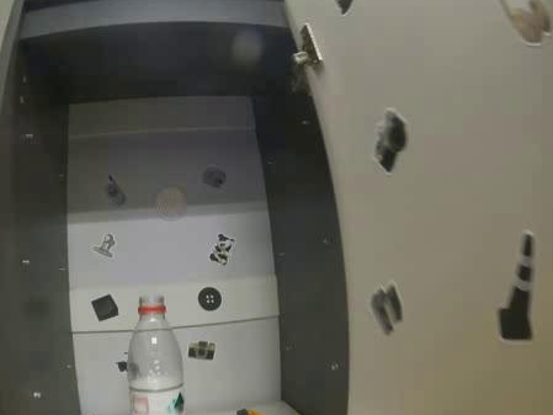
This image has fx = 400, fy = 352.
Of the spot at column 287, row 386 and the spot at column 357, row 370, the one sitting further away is the spot at column 287, row 386.
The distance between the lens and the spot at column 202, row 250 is 62.8 cm.
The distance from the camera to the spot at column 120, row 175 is 60.3 cm.
